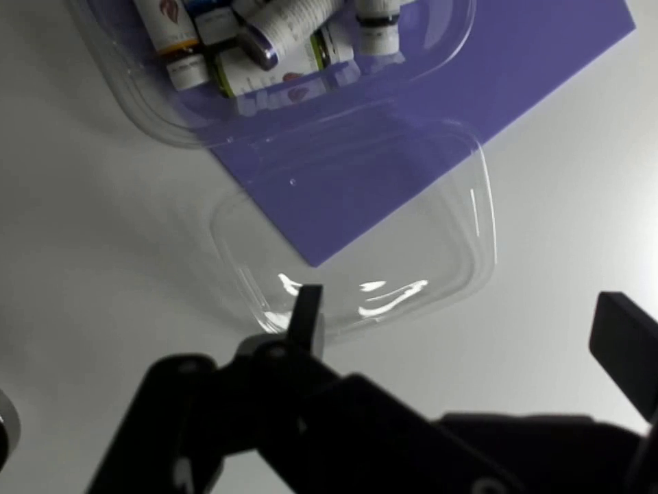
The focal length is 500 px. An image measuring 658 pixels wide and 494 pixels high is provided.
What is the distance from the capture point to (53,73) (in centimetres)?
29.8

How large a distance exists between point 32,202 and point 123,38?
11.6cm

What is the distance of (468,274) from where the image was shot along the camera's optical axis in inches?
14.25

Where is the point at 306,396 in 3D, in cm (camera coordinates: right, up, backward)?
(-0.4, -2.8, -9.5)

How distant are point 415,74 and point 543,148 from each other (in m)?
0.103

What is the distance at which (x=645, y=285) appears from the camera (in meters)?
0.376

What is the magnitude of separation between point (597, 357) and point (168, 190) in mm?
263

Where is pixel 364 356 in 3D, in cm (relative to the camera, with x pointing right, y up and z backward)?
(2.8, -8.3, -38.0)

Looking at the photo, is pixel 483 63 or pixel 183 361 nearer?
pixel 183 361

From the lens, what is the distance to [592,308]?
0.381 m

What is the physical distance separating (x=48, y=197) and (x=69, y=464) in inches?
8.26

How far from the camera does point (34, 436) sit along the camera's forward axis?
38.5 centimetres

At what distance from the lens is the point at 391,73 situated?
1.005 ft

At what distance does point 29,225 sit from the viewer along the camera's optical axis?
329mm

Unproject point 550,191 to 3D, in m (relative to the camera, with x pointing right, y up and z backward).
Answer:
(0.156, 0.039, -0.343)

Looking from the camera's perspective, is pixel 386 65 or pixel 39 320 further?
pixel 39 320

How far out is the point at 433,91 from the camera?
313mm

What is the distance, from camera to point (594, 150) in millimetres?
334

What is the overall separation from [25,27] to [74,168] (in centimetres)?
7.9

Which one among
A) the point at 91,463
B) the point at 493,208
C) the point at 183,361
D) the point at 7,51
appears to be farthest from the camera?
the point at 91,463

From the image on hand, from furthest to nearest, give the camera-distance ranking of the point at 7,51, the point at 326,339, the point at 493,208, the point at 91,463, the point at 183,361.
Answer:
the point at 91,463, the point at 326,339, the point at 493,208, the point at 7,51, the point at 183,361

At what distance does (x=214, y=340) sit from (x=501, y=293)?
0.213 m

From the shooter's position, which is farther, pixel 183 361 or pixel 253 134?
pixel 253 134
